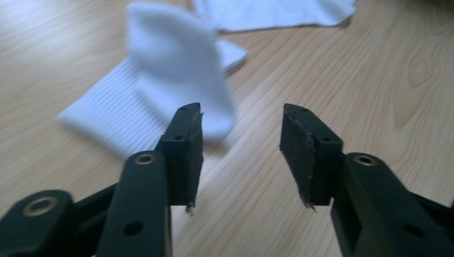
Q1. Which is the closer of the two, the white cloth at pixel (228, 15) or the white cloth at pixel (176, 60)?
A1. the white cloth at pixel (176, 60)

